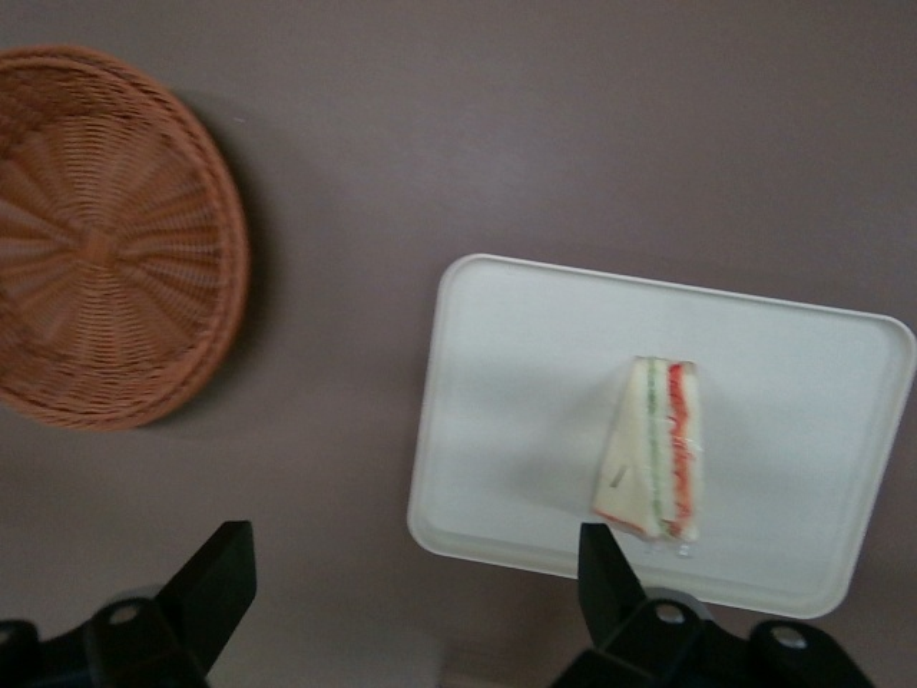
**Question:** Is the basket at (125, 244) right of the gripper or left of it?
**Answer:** Left.

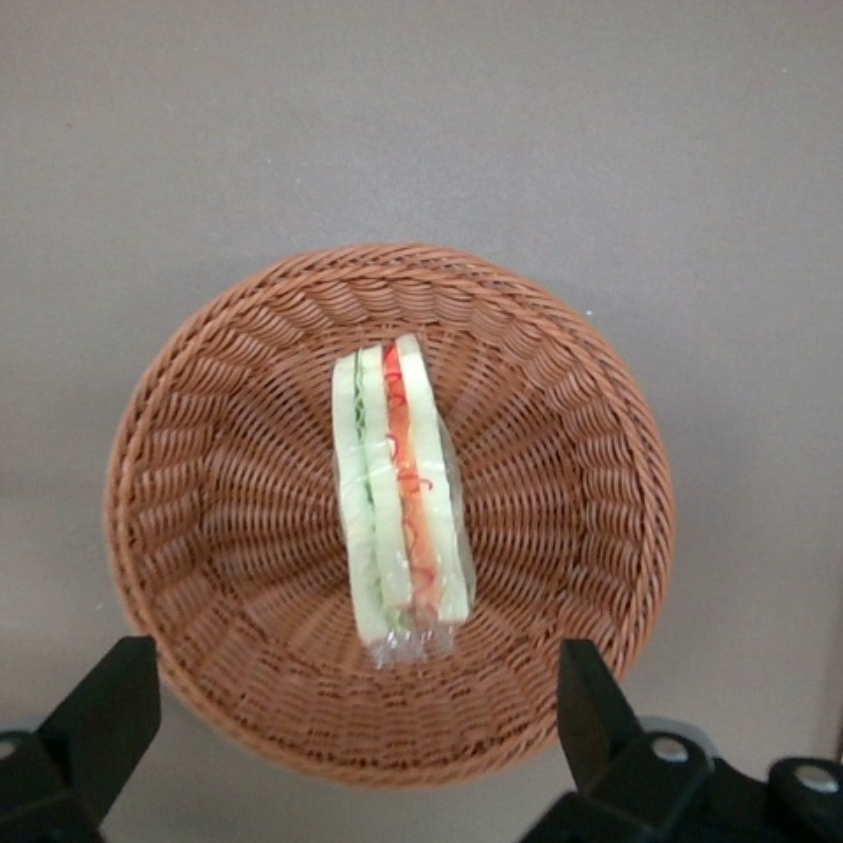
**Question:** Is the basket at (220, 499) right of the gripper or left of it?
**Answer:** Left.

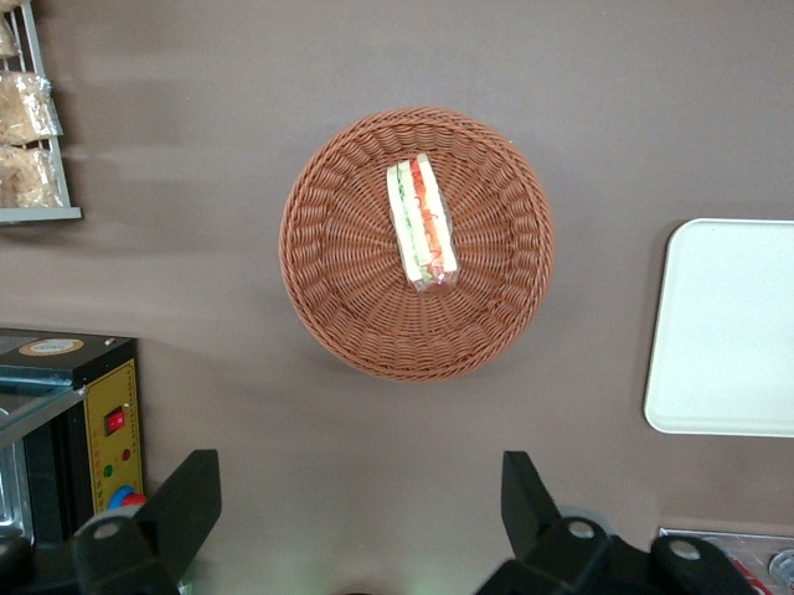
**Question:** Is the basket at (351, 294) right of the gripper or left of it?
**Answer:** Left.

